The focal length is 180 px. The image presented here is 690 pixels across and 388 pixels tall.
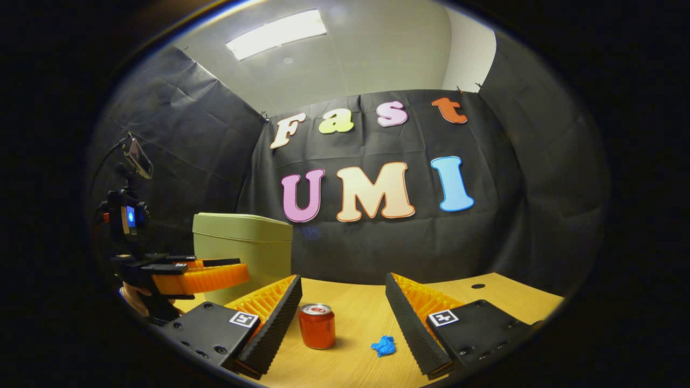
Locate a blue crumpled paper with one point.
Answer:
(384, 345)

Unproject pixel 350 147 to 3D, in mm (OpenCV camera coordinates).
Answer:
(33, -339, 954)

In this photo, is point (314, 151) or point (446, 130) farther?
point (314, 151)

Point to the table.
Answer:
(501, 302)

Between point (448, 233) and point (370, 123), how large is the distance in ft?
2.75

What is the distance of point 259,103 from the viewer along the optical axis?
1.77 meters

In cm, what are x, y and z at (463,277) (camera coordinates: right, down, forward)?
(53.9, 40.5, 55.4)

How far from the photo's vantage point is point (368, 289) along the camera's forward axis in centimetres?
65.5

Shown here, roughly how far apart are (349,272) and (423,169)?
676 mm

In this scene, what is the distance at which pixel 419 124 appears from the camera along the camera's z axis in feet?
2.80

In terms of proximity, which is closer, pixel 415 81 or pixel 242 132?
pixel 242 132

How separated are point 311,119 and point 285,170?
1.654 ft

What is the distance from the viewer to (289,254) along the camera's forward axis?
15.94 inches

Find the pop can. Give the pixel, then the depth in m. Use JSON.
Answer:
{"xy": [317, 326], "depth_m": 0.203}

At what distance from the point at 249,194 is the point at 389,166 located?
889 millimetres

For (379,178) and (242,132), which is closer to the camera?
(379,178)

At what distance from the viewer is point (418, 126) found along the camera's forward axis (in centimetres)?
85.3

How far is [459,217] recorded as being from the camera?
0.64 m

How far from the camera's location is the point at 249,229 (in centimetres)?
26.5

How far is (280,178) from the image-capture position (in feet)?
3.49
